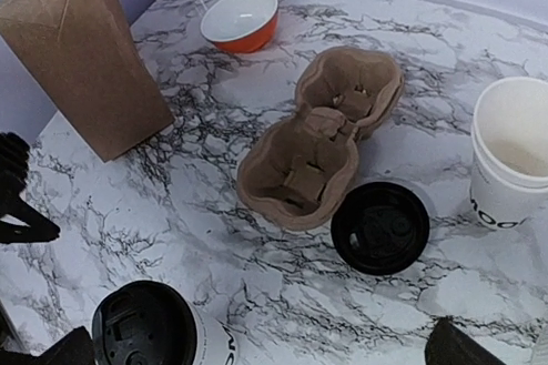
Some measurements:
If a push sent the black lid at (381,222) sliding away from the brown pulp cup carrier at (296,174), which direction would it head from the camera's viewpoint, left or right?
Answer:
Right.
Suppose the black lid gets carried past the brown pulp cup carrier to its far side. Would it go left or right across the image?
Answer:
Left.
